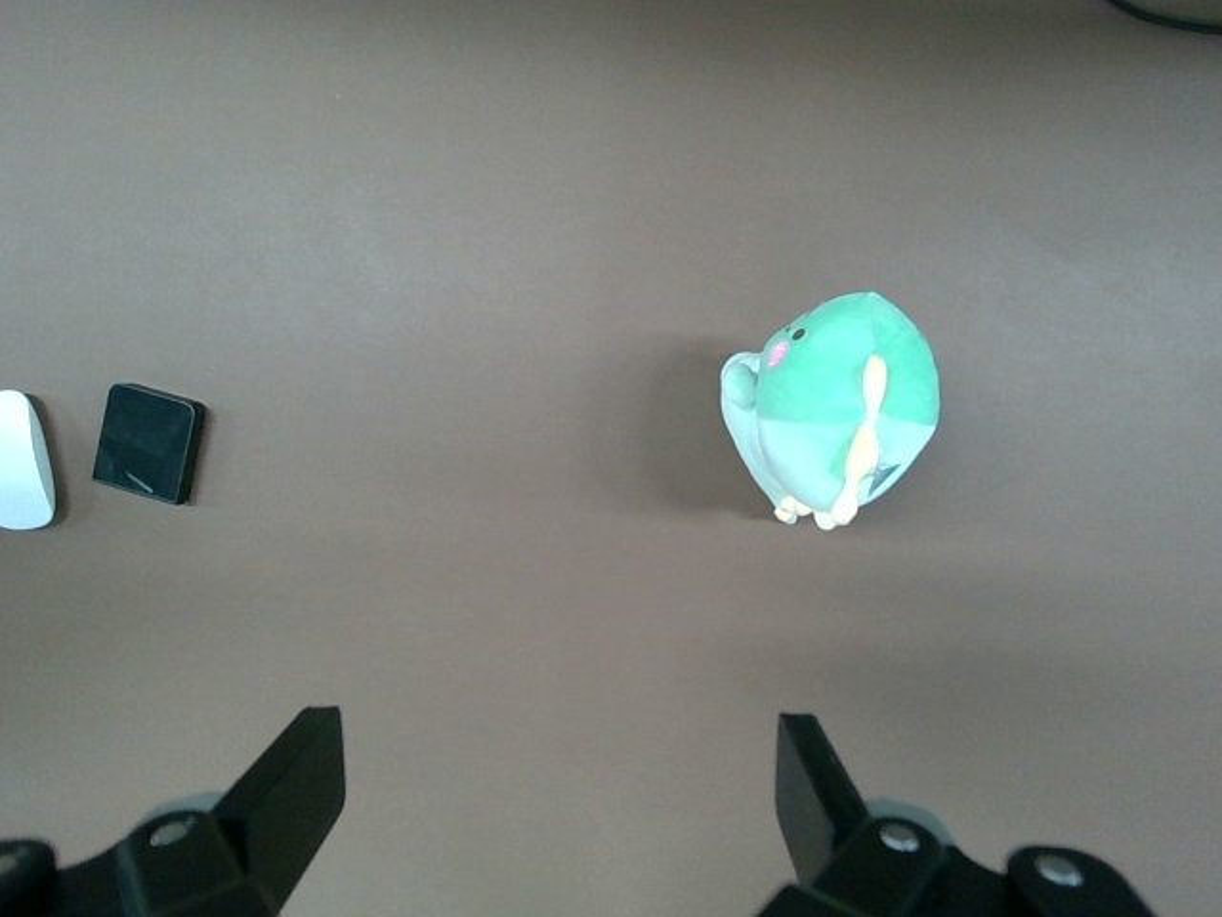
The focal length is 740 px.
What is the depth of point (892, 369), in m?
0.396
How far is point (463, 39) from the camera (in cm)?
56.0
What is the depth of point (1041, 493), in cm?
57.6
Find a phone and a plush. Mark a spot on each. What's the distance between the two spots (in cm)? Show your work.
Phone: pixel (147, 442), depth ≈ 58.4 cm
Plush: pixel (833, 405), depth ≈ 40.0 cm
Gap across the image ≈ 49.1 cm
Depth gap = 58.4 - 40.0 = 18.4 cm
Total distance = √(gap across the image² + depth gap²) = √(49.1² + 18.4²) = 52.4 cm
